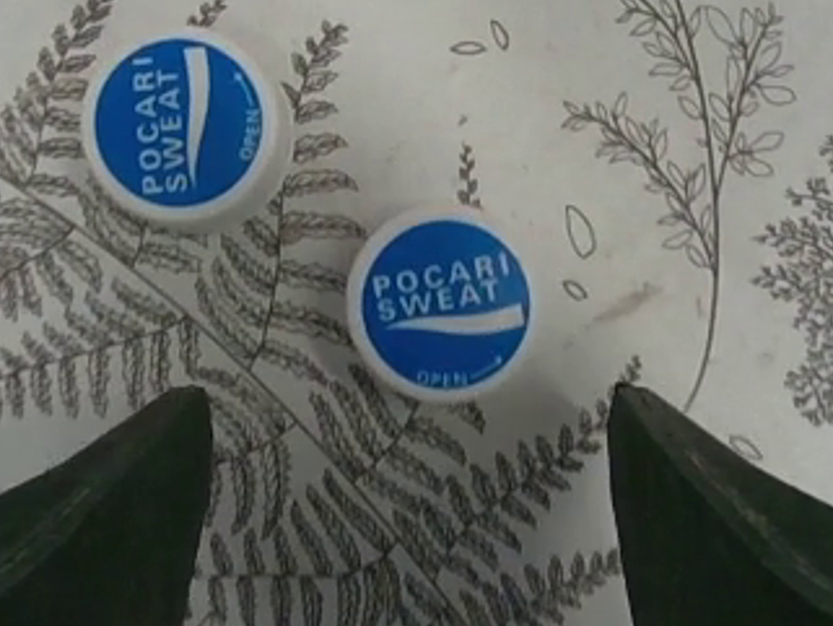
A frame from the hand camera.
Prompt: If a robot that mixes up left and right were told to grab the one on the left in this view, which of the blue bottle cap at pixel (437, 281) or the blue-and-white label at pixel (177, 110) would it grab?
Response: the blue bottle cap

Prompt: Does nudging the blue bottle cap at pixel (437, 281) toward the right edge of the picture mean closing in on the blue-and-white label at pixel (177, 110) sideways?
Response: no

